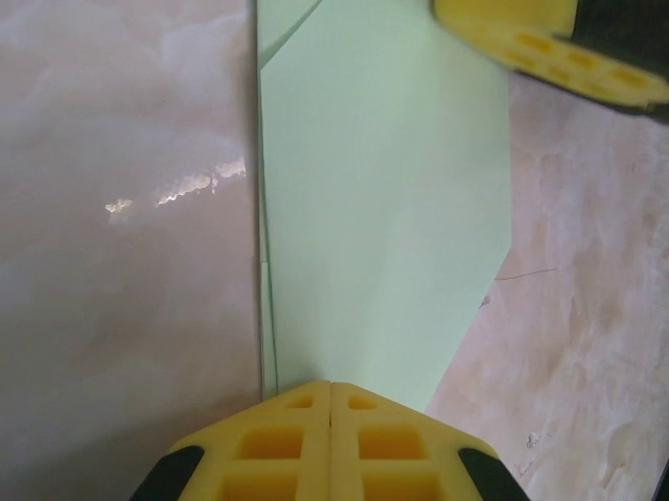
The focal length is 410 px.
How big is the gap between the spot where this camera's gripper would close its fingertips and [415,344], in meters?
0.033

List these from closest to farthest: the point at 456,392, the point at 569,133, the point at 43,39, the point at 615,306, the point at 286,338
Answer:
1. the point at 43,39
2. the point at 286,338
3. the point at 456,392
4. the point at 569,133
5. the point at 615,306

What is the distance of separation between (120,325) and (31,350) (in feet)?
0.042

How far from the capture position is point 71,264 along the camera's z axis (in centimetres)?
6.4

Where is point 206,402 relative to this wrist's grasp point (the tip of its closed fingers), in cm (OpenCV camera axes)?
(-2.4, -0.5, -1.4)

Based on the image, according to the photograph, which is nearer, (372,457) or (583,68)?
(372,457)

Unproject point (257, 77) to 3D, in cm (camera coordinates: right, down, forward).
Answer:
(-1.4, -3.5, 8.2)

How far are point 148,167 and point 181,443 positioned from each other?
0.152 ft

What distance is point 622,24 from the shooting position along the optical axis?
0.075 m

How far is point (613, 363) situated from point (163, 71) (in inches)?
9.47

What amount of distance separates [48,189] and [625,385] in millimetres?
273

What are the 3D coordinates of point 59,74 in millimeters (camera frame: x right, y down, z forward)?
(-41, -27, 62)

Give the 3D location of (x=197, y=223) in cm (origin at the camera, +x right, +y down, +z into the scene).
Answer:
(-2.4, -0.6, 7.6)

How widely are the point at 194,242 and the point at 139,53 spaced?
0.033 meters

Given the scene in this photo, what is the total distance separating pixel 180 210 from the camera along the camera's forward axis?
74mm

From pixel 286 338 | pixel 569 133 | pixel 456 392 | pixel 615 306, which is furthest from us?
pixel 615 306

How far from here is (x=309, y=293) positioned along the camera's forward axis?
9.1 centimetres

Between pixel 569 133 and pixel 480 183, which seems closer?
pixel 480 183

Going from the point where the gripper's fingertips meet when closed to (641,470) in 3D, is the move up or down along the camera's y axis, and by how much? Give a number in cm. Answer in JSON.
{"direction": "down", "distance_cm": 9.7}

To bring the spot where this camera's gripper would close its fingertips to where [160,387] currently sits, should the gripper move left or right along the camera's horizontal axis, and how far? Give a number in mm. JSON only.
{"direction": "left", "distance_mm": 31}

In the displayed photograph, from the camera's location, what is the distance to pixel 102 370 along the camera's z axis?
68 mm

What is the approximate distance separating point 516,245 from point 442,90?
6.3 centimetres

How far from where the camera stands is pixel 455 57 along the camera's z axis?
0.118 metres

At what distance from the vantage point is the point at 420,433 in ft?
0.227

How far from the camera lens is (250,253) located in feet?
0.273

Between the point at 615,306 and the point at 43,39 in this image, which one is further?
the point at 615,306

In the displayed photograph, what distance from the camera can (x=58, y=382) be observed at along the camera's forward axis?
2.53 inches
